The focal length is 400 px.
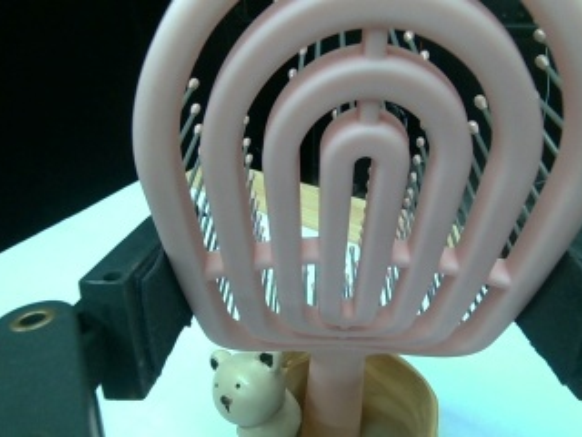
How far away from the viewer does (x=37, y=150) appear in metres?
0.986

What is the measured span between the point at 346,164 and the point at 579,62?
0.037 meters

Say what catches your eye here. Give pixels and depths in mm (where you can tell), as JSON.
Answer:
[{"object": "hairbrush", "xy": [375, 182]}, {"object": "small cream bear", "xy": [242, 394], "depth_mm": 135}, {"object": "tan pouch-shaped holder", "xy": [402, 403], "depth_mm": 167}]

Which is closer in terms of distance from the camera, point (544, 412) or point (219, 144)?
point (219, 144)

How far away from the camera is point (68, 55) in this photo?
0.974 meters

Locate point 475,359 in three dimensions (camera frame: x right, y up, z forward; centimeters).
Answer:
(11.7, -8.9, 24.2)

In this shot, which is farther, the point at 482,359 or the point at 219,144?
the point at 482,359

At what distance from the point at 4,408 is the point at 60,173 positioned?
3.769 feet

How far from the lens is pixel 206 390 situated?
24.9 cm

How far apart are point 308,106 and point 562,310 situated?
6.2 cm

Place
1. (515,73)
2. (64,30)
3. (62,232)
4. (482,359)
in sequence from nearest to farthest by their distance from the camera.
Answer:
(515,73), (482,359), (62,232), (64,30)

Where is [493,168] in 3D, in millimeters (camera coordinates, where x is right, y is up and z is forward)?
(35, 9, 65)

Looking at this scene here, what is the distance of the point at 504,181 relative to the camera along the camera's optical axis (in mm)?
65

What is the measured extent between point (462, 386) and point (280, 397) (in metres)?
0.142

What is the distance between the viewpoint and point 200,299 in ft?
0.285

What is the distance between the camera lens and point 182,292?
0.289 feet

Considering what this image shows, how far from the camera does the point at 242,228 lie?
2.96 inches

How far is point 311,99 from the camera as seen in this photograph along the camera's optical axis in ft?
0.200
